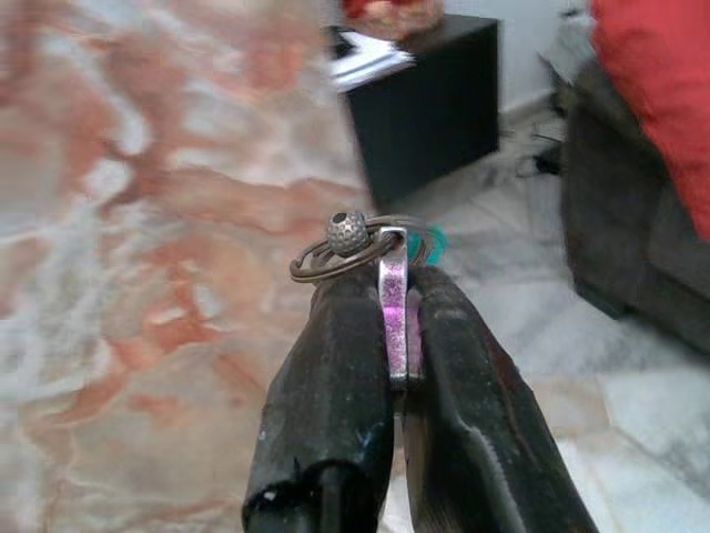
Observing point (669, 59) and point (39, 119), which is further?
point (669, 59)

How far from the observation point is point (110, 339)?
336mm

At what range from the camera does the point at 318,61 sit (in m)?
0.318

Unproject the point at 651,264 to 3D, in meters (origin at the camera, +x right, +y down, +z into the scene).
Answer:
(0.537, 0.014, 0.795)

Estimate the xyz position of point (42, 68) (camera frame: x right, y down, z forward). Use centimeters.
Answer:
(-17.6, -10.6, 25.0)

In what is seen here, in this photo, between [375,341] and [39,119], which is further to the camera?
[39,119]

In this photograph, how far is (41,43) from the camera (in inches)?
9.65

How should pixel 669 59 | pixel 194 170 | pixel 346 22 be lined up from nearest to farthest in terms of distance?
1. pixel 194 170
2. pixel 669 59
3. pixel 346 22

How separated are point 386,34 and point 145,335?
97.3 cm

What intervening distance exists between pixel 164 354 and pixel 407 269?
330 mm

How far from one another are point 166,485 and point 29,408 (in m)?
0.156

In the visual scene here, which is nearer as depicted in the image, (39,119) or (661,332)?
(39,119)

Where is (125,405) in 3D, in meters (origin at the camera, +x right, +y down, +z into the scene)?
(-0.191, 0.124, 0.367)

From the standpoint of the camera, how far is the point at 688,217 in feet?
2.266

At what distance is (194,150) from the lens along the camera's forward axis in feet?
1.000

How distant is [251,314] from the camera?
0.382 metres

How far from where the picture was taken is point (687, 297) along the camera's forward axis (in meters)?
0.766

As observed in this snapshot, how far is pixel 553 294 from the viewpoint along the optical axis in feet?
3.417

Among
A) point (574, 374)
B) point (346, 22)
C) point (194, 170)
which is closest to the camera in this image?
point (194, 170)

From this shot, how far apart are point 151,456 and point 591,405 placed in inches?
30.72

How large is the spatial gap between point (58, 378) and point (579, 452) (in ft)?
2.687

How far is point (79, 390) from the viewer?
1.123 ft

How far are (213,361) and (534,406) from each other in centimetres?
36.5
